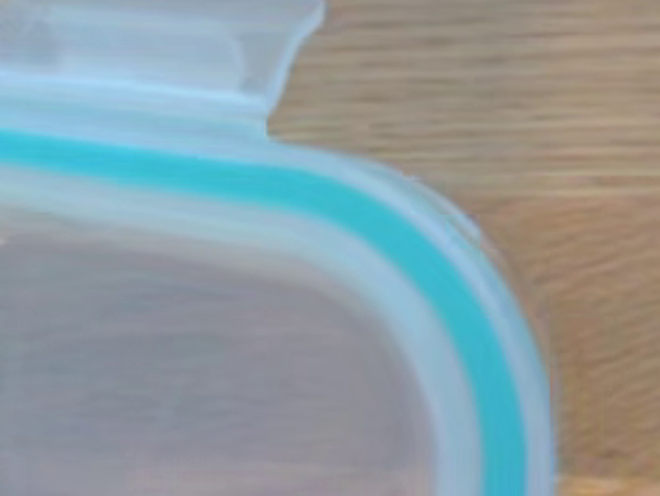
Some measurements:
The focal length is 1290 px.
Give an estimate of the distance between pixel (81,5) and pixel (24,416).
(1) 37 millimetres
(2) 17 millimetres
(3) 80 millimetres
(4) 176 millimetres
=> (3) 80 millimetres
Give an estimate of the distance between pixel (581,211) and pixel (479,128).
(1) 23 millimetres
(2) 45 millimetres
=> (1) 23 millimetres
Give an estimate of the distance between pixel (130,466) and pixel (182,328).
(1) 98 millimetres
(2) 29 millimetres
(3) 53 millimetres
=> (2) 29 millimetres
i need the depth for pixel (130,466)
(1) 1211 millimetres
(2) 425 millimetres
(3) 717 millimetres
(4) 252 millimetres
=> (4) 252 millimetres
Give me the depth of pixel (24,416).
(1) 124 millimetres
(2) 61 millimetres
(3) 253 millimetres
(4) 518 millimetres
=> (3) 253 millimetres
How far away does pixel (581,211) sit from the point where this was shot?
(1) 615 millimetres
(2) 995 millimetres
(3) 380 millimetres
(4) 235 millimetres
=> (4) 235 millimetres
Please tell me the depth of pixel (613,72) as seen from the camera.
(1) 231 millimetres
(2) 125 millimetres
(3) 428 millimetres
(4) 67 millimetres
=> (1) 231 millimetres
